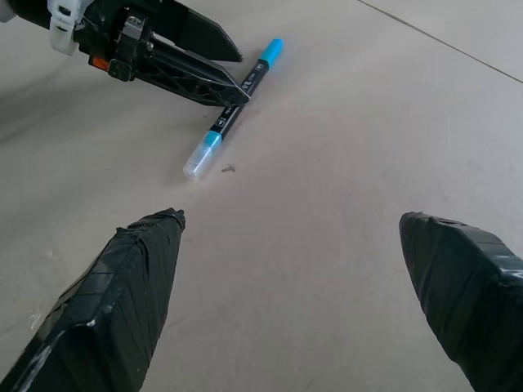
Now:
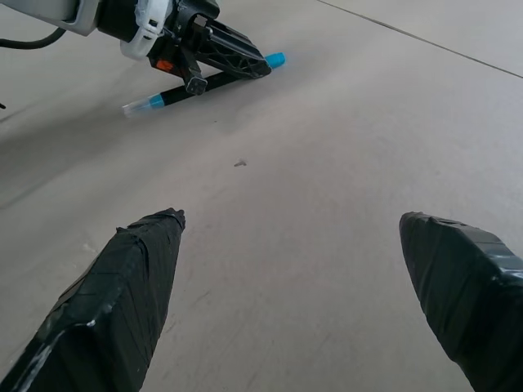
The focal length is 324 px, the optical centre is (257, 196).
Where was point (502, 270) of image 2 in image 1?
on the gripper
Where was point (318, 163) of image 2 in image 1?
[314, 174]
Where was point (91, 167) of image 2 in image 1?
[61, 164]
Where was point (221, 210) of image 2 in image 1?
[204, 223]
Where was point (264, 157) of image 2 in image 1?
[255, 163]
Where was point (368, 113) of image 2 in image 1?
[372, 118]
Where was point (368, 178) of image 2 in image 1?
[368, 195]
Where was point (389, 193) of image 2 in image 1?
[391, 214]
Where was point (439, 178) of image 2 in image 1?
[446, 199]
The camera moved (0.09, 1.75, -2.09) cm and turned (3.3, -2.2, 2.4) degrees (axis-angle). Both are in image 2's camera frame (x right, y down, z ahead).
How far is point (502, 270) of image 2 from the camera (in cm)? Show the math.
Same point in image 1: it moves with the camera, so can't triangulate
Depth ≈ 6.2 cm
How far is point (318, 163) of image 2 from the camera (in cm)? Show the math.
Same point in image 1: (314, 174)
Lens distortion: small
Without the rotation = (314, 174) rotated by (-3.3, 2.2, -2.4) degrees = (326, 190)
Disparity in y = 190 − 163 = 27 px
Pixels from centre = 190 − 196 = -6 px
Depth = (focal length × move down − pixels from centre × move ahead) ÷ disparity = (324 × 1.75 − (-6) × (-2.09)) ÷ 27 = (567 − 12.54) ÷ 27 = 554.46 ÷ 27 = 20.5 cm
